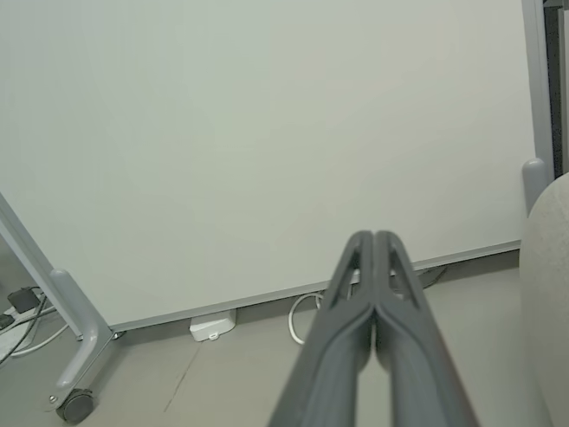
distance from camera to point [173, 35]: 27 inches
foreground pick, point [32, 310] vs point [414, 185]: Point [414, 185]
3D distance between point [32, 310] and point [106, 101]: 36 inches
depth separation point [418, 238] to point [211, 360]: 5 inches
nearer the camera, point [45, 393] or point [106, 101]: Point [106, 101]
point [45, 393] to point [414, 185] straight line: 36 inches
